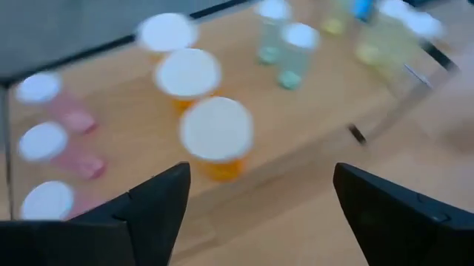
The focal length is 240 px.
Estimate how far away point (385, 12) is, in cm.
21.1
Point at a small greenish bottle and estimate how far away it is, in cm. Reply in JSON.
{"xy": [300, 36], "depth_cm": 20.1}
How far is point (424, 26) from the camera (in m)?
0.20
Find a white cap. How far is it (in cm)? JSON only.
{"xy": [216, 130], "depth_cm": 16.0}
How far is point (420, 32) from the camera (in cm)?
20.1
